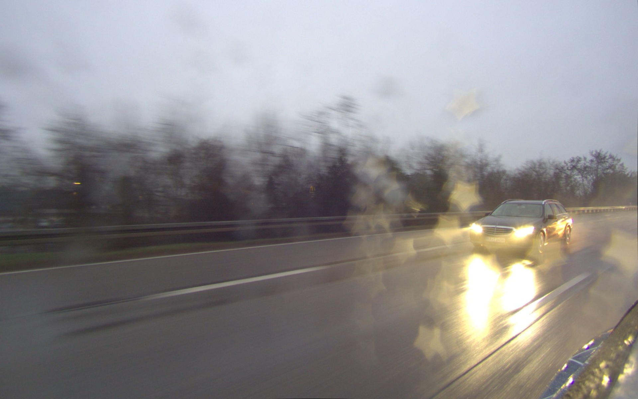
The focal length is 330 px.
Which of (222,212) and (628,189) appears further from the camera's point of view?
(628,189)

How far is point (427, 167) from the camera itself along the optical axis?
86.9ft

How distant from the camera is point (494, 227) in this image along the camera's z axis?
9.54 m

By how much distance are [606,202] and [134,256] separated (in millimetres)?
69158

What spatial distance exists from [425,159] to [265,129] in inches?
564

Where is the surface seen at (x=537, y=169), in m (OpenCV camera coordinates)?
(27.13, -3.12, 40.16)

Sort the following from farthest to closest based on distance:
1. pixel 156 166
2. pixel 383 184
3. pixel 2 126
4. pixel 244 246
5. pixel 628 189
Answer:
pixel 628 189
pixel 2 126
pixel 383 184
pixel 156 166
pixel 244 246

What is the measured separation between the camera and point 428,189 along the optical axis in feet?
71.8

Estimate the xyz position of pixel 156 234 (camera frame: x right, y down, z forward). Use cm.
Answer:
(-424, 100, 882)

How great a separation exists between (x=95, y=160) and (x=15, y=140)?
15956mm

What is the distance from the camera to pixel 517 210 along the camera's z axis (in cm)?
1150

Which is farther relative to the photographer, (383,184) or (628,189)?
(628,189)

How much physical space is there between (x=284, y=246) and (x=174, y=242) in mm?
3538

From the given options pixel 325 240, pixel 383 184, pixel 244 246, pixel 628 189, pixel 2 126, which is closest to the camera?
pixel 244 246

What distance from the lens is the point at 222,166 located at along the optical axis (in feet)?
43.9

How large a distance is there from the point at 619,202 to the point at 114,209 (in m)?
75.5

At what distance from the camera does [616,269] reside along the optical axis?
693cm

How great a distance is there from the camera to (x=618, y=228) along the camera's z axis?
55.2 ft

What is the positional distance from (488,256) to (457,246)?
5.86 ft

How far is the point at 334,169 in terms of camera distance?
16806 millimetres

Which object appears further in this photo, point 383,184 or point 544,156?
point 544,156

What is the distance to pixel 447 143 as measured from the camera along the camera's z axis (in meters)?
26.8

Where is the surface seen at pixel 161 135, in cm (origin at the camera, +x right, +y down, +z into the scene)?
(-555, -211, 1199)
